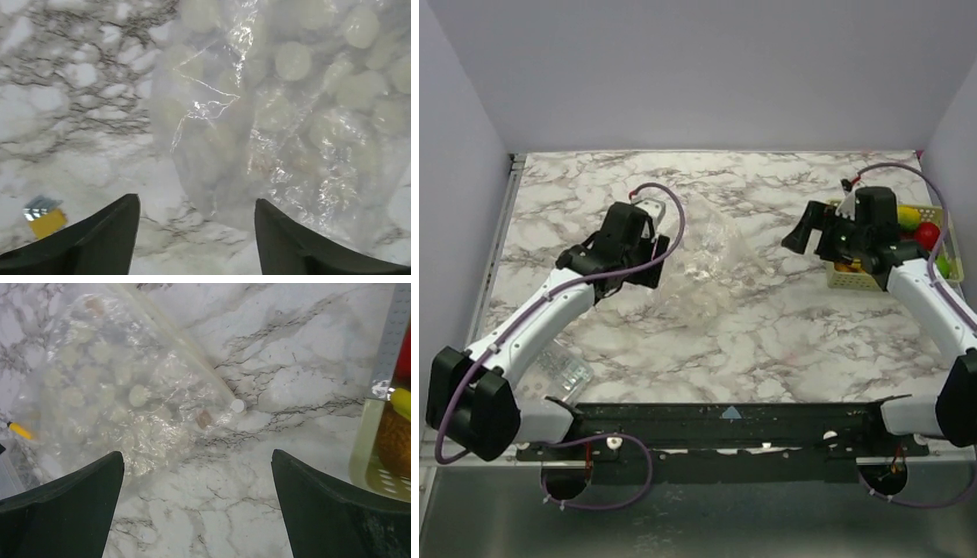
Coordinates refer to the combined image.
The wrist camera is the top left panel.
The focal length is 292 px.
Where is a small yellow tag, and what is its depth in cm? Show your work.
Location: (44, 220)
Edges: (29, 223), (59, 207)
Size in pixels = √((59 − 29)² + (223 − 207)²) = 34 px
Actual size ≈ 3.2 cm
Distance from the camera = focal length × actual size ÷ size in pixels = 292 × 3.2 ÷ 34 = 27.5 cm
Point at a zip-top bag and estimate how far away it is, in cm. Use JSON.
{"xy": [294, 98], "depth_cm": 27.2}
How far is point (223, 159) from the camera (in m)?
0.282
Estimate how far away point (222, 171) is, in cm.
28.4
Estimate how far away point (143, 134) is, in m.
0.281
